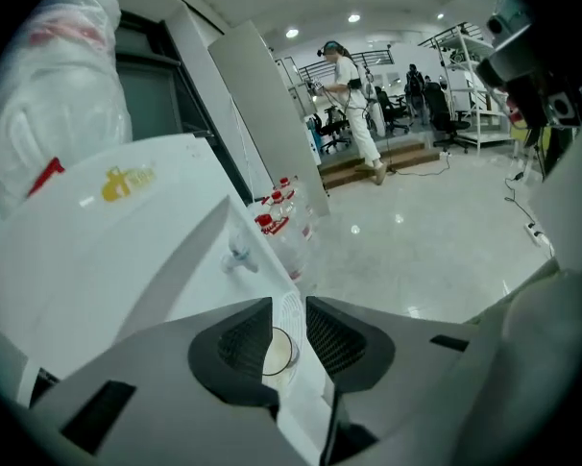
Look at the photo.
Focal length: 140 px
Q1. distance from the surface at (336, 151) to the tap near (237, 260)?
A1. about 306.9 cm

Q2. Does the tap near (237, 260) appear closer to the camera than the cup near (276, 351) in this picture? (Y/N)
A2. Y

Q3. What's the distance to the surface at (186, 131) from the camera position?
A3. about 97.2 cm

